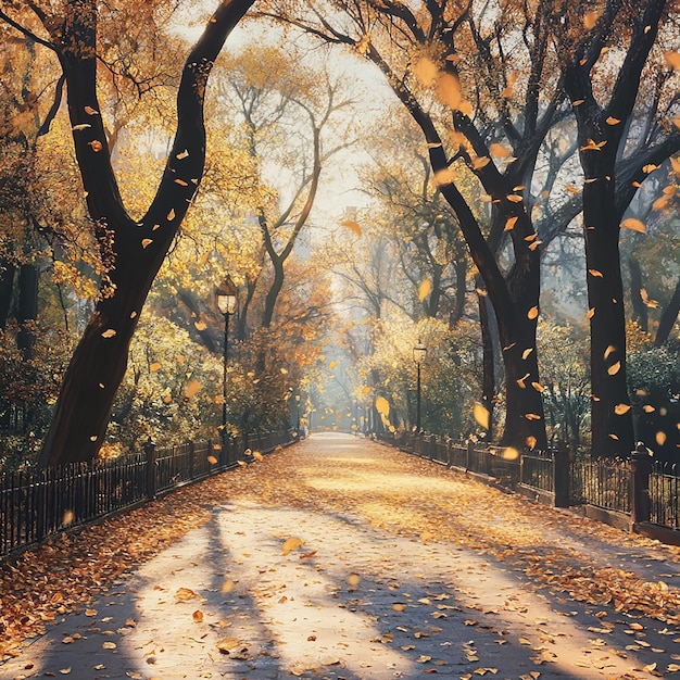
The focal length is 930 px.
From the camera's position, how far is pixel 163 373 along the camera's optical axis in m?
27.7

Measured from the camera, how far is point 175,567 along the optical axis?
1086 centimetres

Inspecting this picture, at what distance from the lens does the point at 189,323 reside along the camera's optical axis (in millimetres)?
54500

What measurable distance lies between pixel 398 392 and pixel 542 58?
123ft

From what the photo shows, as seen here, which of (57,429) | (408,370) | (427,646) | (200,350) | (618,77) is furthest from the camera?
(408,370)

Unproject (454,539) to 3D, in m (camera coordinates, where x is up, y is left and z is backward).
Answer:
(-2.90, -1.67, -13.55)

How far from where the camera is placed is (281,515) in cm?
1650

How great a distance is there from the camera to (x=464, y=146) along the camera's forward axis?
79.8ft

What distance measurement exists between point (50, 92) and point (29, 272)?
5.63 metres

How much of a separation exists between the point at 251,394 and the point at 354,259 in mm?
20225

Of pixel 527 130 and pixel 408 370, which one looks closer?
pixel 527 130

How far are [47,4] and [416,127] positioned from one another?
25.9m

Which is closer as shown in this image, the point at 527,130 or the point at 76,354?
the point at 76,354

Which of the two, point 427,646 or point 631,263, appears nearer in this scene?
point 427,646

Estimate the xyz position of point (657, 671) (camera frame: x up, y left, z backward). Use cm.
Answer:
(-228, -218, -639)

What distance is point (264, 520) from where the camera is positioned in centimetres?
1565

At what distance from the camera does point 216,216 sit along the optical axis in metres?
23.8

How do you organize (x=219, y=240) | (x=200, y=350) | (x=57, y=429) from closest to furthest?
(x=57, y=429) → (x=219, y=240) → (x=200, y=350)

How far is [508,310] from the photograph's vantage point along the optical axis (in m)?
24.4

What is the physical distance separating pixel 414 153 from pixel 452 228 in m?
6.10

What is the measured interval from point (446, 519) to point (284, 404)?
32.4 m

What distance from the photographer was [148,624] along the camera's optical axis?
784 centimetres

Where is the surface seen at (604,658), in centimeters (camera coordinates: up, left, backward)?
(-231, -191, -673)
